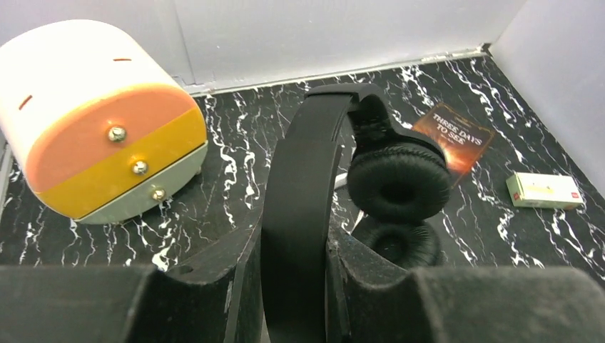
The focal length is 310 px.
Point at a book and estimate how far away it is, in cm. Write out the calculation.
Position in the image: (463, 138)
Opposite edges: (426, 112), (475, 161)
Size in pixels = √((475 - 426)² + (161 - 112)²) = 69 px
Physical size ≈ 14.7 cm
Depth = focal length · physical size / size in pixels = 310 · 14.7 / 69 = 66.0 cm
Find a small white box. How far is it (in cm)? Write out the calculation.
Position in the image: (543, 191)
Opposite edges: (544, 207), (545, 174)
Size in pixels = √((545 - 544)² + (207 - 174)²) = 33 px
Physical size ≈ 6.3 cm
Depth = focal length · physical size / size in pixels = 310 · 6.3 / 33 = 59.2 cm
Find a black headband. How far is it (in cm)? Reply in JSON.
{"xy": [305, 160], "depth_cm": 10.9}
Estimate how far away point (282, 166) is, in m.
0.11
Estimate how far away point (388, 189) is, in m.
0.20
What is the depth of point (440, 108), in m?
0.69
